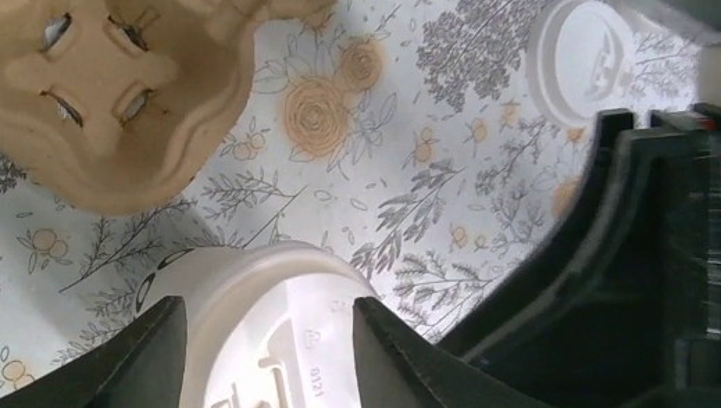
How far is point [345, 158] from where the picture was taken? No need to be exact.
34 cm
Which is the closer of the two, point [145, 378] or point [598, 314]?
point [145, 378]
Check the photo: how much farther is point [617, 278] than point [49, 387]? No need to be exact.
8 cm
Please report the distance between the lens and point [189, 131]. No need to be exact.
24 cm
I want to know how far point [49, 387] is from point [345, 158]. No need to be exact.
27 cm
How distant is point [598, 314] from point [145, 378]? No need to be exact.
12 cm
